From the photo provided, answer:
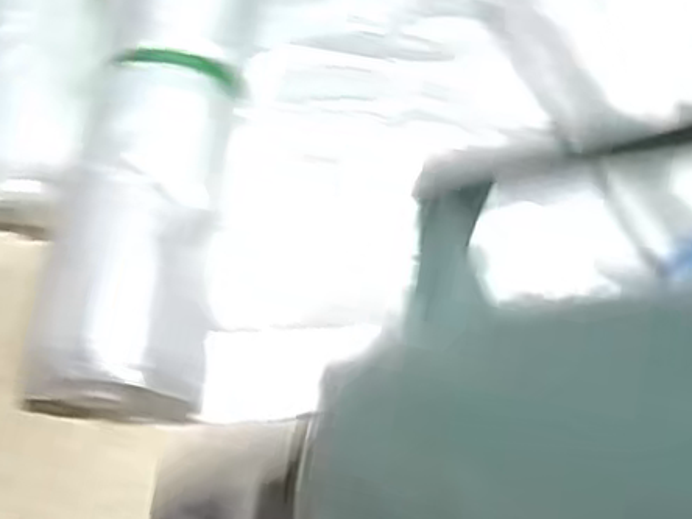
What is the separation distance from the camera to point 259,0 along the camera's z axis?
629 mm

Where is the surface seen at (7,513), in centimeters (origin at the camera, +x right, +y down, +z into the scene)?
(-17.8, 13.2, 51.4)

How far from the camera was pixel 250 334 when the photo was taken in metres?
0.560

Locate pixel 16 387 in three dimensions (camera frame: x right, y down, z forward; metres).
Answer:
(-0.183, 0.070, 0.539)

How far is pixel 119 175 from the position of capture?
1.727ft

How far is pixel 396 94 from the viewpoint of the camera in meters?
0.629

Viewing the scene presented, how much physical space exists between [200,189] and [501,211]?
0.661 feet

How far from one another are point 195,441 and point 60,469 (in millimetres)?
75

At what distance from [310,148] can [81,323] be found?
188mm

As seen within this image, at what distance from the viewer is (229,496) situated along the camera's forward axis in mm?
522

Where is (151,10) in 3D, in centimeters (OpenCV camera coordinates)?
(-12.2, -15.7, 60.4)

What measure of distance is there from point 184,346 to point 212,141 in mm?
113

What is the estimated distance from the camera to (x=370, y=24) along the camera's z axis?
648 mm

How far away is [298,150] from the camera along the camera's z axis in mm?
609

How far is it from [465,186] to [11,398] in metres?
0.306

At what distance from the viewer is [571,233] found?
1.227ft

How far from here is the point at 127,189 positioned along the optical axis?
520 mm
